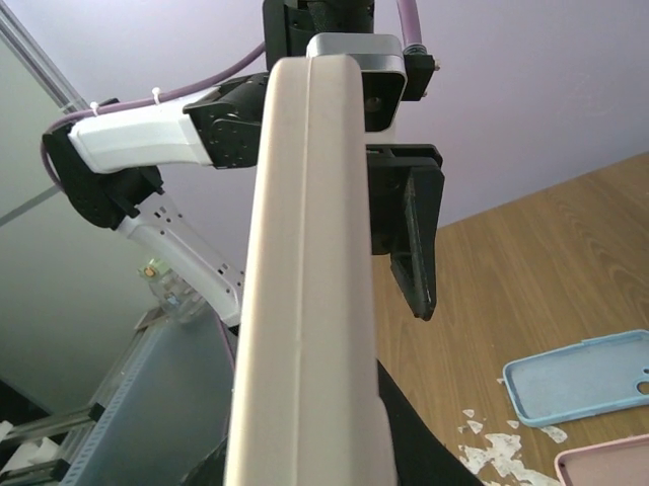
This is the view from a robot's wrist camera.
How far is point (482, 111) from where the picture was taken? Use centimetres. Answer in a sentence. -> Looking through the camera, point (482, 111) is about 66.7 cm away.
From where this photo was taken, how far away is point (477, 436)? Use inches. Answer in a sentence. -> Point (477, 436) lies at roughly 16.1 in from the camera.
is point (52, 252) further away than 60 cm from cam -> yep
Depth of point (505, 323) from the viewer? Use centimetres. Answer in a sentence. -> Seen from the camera, point (505, 323) lies at a depth of 50.2 cm.
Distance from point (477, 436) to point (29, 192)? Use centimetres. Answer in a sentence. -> The distance of point (29, 192) from point (477, 436) is about 96.8 cm.
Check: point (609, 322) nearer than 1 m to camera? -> yep
